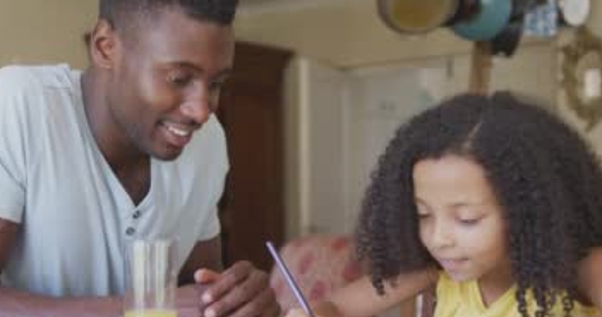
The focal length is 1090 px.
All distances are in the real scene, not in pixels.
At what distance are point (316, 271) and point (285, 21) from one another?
555 cm

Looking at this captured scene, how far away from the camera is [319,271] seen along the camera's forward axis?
2702 millimetres

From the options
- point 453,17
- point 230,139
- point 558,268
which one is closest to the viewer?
point 558,268

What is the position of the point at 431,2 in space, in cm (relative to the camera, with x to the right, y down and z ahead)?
(55, -66, 462)

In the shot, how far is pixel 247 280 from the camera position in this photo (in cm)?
144

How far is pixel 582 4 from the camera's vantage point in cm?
475

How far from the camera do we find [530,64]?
6.79 meters

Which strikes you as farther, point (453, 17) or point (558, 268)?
point (453, 17)

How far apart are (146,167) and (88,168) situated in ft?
0.46

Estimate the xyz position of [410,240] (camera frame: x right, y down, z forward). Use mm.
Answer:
(174, 131, 1732)

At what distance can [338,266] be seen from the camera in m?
2.68

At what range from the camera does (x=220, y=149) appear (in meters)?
1.96

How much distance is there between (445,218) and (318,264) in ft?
3.93

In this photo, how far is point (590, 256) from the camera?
5.16 ft

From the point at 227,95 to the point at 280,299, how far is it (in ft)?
15.8

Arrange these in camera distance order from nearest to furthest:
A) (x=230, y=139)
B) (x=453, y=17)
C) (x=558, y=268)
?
(x=558, y=268) < (x=453, y=17) < (x=230, y=139)

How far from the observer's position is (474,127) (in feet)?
5.33

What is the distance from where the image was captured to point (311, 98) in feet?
23.5

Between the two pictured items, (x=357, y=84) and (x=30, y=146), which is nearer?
(x=30, y=146)

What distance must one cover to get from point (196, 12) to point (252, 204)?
19.4 ft

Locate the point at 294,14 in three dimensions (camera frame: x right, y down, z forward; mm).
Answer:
(-51, -1063, 8047)

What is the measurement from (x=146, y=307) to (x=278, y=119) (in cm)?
653

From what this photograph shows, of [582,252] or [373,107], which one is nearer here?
[582,252]
